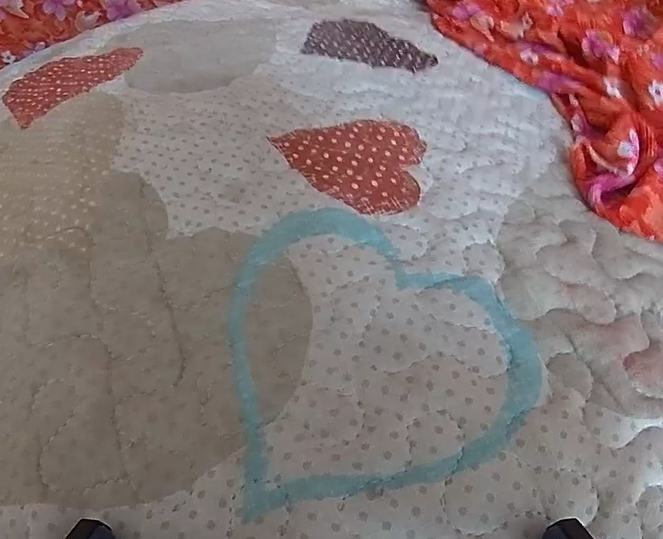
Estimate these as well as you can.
Report the depth value at pixel (606, 442). It's about 4.5 in away.
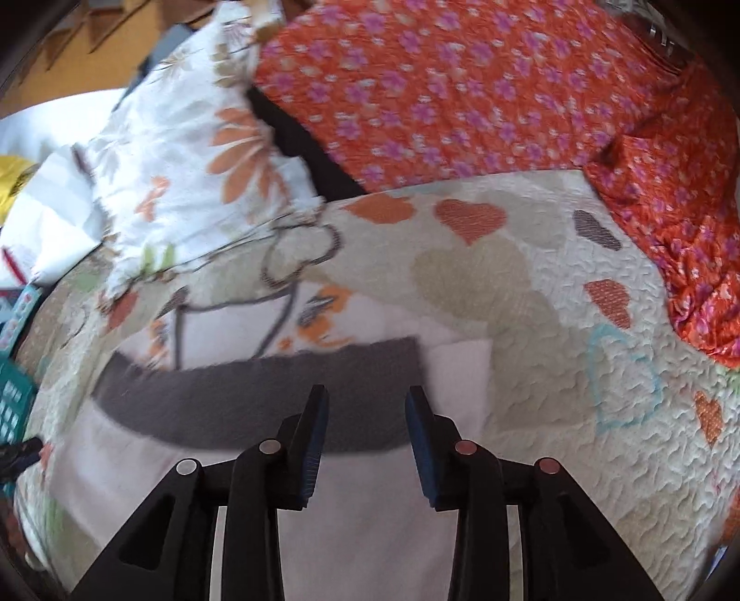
Report the depth value at pixel (467, 372). It's about 7.8 in away.
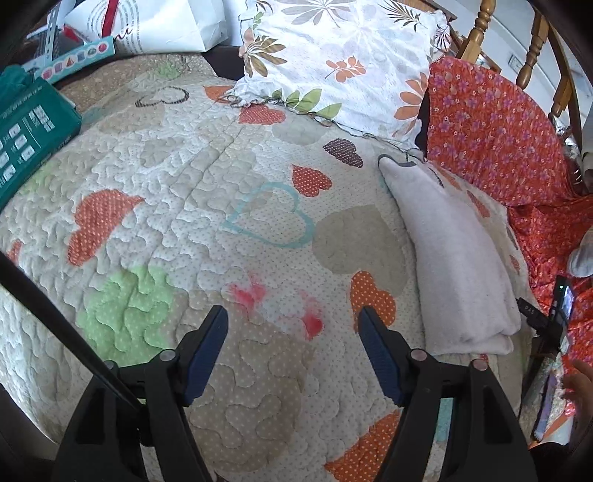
Report the depth value at pixel (418, 121). It's about 17.0 in away.
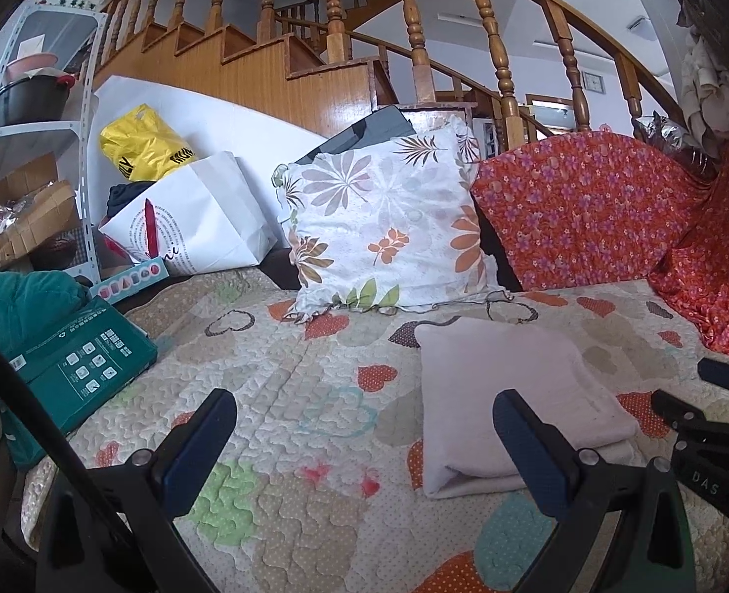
Report the depth value at pixel (264, 218). It's about 31.9 in away.
